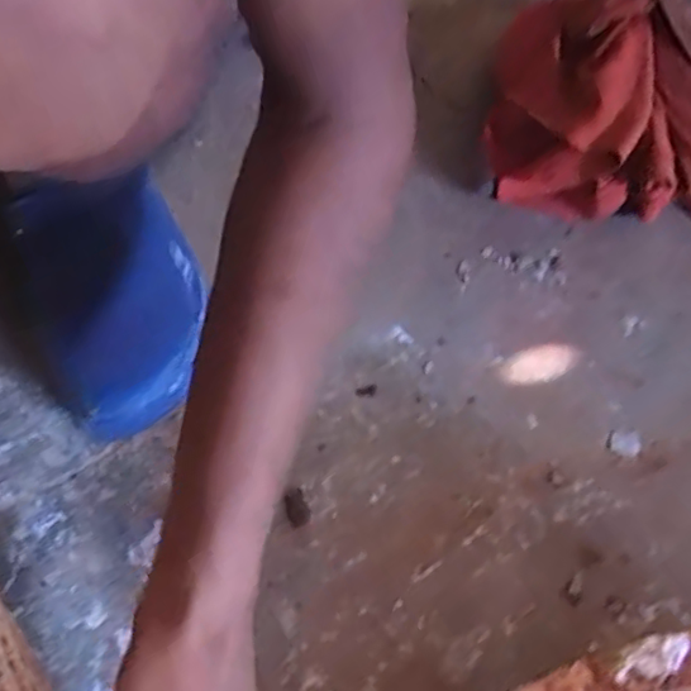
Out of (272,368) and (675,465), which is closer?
(272,368)

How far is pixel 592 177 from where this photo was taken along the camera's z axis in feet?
1.734

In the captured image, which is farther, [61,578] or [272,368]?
[61,578]

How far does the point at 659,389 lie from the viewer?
0.501m

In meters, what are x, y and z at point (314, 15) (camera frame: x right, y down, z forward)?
(-0.011, -0.121, 0.273)

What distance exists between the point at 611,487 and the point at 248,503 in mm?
279

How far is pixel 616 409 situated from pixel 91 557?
1.178 feet

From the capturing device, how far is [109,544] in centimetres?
45.2

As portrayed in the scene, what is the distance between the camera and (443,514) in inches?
18.21

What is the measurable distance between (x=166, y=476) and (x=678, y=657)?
12.40 inches

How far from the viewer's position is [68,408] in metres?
0.496

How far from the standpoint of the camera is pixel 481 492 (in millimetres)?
472

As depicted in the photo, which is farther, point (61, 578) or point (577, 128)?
point (577, 128)

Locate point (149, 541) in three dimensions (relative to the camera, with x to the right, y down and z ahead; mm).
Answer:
(-125, 125, 453)

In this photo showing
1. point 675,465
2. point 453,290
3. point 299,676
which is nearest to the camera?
point 299,676

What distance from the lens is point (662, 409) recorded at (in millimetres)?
493

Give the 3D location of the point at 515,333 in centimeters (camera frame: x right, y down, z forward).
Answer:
(12.2, -0.8, 52.3)

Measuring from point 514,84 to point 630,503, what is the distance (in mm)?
321

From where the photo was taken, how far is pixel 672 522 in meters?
0.450

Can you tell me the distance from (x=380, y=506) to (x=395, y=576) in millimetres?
46

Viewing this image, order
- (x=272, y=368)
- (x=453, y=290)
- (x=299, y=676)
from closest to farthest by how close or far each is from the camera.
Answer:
(x=272, y=368) → (x=299, y=676) → (x=453, y=290)

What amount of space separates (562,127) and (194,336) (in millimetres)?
288

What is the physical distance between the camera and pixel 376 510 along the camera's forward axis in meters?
0.468
